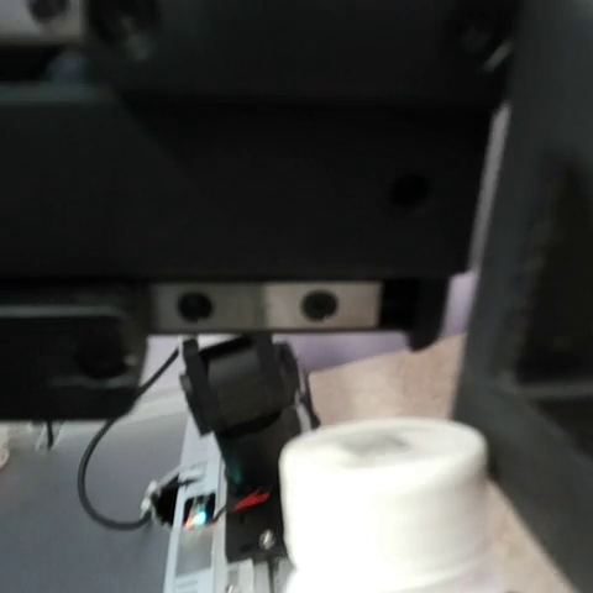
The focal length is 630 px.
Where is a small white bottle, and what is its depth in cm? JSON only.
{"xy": [386, 515], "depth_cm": 6.3}
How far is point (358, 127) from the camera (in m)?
0.08
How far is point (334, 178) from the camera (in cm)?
8.0
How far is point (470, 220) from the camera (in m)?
0.09
